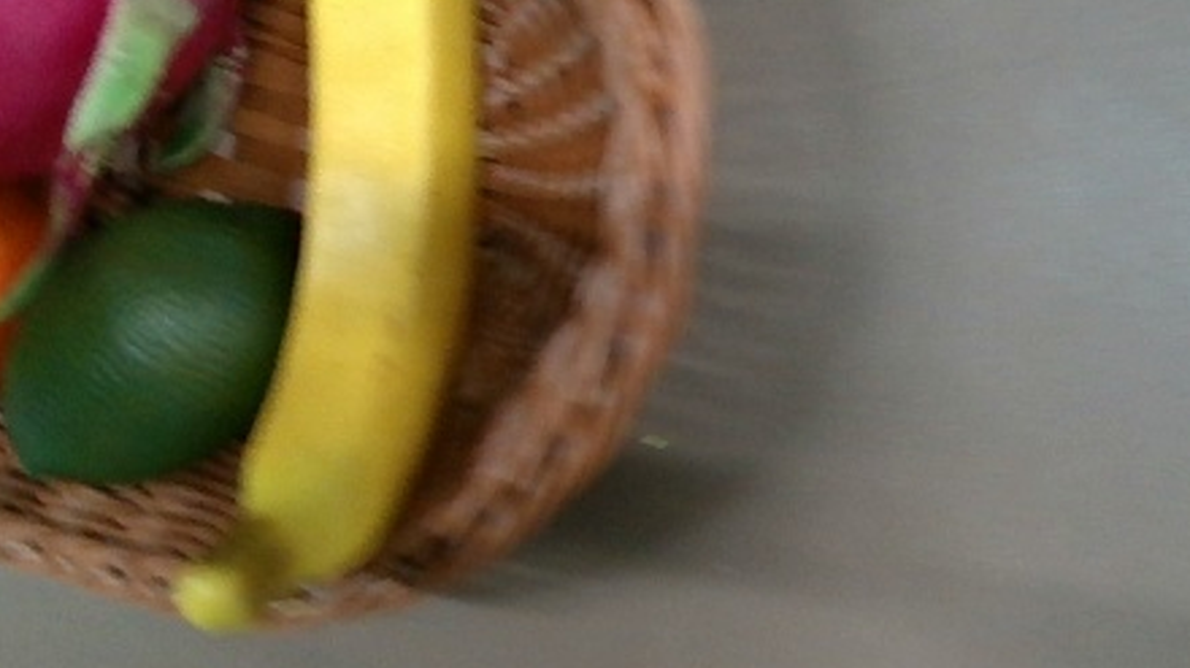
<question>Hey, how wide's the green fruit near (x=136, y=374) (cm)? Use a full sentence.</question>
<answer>The real-world width of the green fruit near (x=136, y=374) is close to 6.3 centimetres.</answer>
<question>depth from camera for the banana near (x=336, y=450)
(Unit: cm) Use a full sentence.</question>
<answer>In this image, the depth of the banana near (x=336, y=450) is roughly 24.3 centimetres.</answer>
